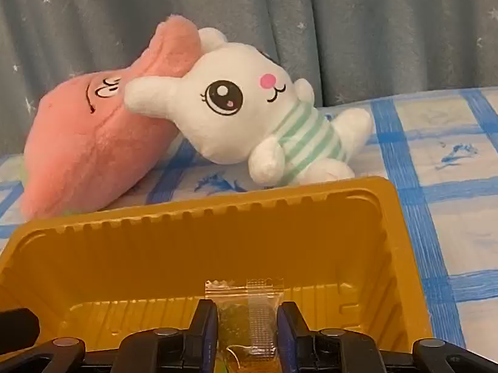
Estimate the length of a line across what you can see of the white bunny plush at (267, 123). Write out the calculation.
True size ≈ 14.7 cm
Edge pixels: (183, 76), (353, 172)
Apparent size = √((353 − 183)² + (172 − 76)²) = 195 px
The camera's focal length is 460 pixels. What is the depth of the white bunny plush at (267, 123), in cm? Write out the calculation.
Distance from the camera = focal length × true size / apparent size = 460 × 14.7 / 195 = 34.7 cm
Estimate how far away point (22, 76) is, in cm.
61.3
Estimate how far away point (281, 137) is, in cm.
34.1
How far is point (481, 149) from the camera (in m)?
0.394
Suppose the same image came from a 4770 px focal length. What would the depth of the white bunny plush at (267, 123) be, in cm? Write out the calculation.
Distance from the camera = focal length × true size / apparent size = 4770 × 14.7 / 195 = 359.6 cm
